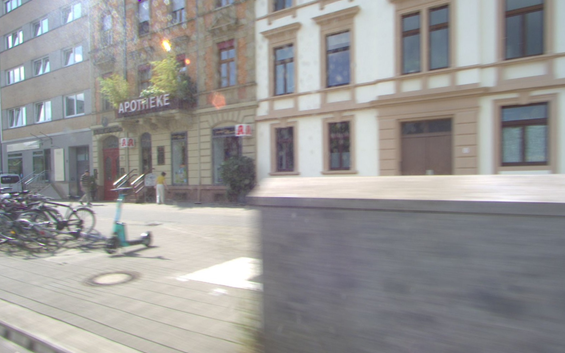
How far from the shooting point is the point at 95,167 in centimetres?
2246

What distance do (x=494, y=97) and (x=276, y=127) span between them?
8.37 metres

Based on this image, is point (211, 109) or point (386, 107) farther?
point (211, 109)

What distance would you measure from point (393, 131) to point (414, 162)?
1372 mm

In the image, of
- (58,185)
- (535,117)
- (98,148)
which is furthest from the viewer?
(58,185)

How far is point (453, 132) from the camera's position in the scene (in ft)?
39.8

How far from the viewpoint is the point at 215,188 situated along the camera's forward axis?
56.7 feet

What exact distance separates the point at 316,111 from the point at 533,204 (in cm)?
1297

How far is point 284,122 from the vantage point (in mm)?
15355

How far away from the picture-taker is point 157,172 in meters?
19.7

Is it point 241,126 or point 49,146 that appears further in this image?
point 49,146

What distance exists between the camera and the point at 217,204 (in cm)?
1681

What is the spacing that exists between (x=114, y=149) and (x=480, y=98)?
20045 mm

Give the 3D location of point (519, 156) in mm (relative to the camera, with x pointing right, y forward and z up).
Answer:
(7615, 11240, 612)

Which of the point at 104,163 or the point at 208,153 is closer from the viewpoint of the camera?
the point at 208,153

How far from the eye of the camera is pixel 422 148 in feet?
41.7

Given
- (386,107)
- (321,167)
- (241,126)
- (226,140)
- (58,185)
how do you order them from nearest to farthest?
(386,107) < (321,167) < (241,126) < (226,140) < (58,185)

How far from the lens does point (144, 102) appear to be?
1829cm

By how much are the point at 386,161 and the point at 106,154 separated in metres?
17.9

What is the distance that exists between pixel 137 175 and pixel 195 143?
4.90 metres

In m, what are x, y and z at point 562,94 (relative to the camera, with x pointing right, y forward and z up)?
(8.35, 10.45, 2.34)

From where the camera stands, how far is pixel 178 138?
62.0ft

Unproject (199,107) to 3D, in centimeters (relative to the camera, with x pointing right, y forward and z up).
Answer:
(-422, 1779, 334)
